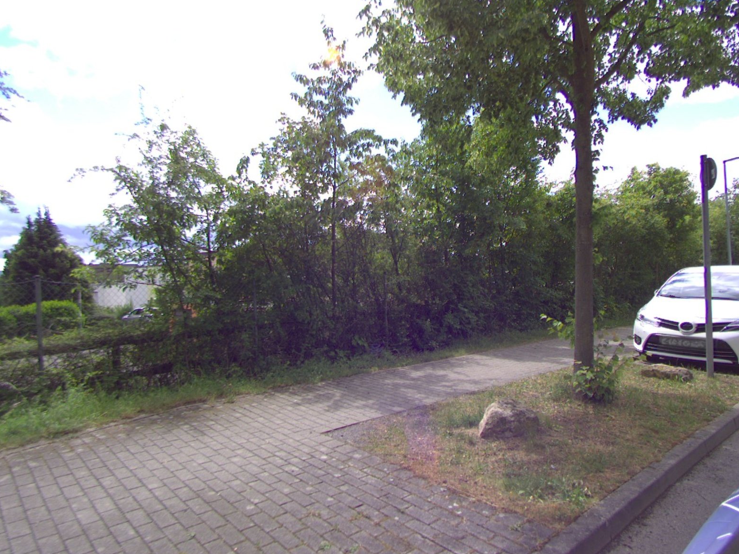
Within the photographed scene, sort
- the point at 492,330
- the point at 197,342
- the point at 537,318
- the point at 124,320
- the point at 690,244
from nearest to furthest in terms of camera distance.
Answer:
the point at 124,320
the point at 197,342
the point at 492,330
the point at 537,318
the point at 690,244

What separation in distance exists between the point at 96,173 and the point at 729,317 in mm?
9115

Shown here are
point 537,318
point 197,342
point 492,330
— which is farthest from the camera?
point 537,318

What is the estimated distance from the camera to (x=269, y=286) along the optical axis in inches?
304

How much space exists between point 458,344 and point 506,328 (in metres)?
2.52

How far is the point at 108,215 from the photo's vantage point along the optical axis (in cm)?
643

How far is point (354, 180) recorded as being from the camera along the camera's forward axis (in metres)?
8.29

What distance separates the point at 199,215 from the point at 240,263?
0.93 metres

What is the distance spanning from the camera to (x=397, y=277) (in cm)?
807

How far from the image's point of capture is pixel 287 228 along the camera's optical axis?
25.6 feet

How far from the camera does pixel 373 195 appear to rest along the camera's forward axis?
9.09 m

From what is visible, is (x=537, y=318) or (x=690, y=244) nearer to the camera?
(x=537, y=318)

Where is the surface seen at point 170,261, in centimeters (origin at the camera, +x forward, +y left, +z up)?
(634, 271, 21)

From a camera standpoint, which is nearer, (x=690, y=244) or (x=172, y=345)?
(x=172, y=345)

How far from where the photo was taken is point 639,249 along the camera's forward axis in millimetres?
15970

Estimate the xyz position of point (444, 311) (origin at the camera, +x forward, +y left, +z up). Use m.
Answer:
(10.32, -1.62, -0.72)

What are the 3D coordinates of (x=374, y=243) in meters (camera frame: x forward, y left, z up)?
(8.88, -0.09, 0.60)

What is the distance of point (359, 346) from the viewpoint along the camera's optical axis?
8466 mm

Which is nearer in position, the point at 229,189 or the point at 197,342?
the point at 197,342

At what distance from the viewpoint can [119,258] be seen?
650cm

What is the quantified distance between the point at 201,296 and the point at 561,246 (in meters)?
10.0

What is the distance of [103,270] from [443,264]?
6.30m

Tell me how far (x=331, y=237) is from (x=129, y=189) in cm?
328
